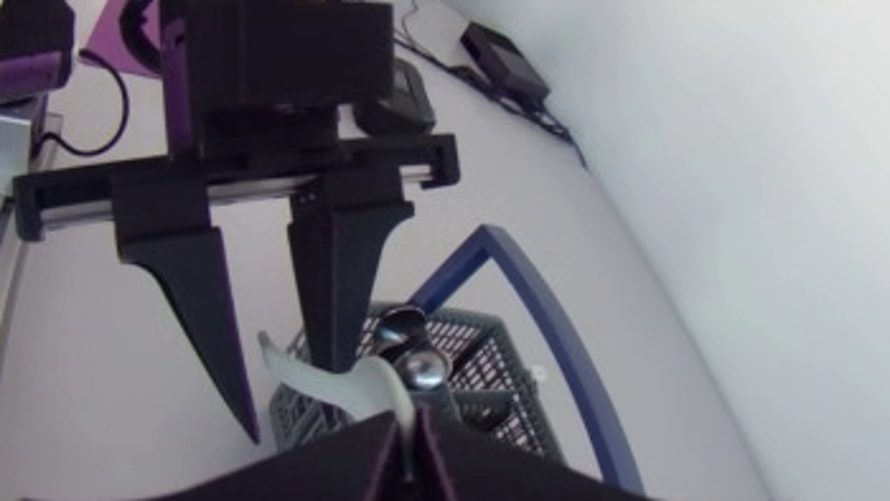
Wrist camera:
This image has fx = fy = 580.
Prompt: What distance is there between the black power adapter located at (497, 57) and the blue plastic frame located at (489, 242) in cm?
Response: 93.0 centimeters.

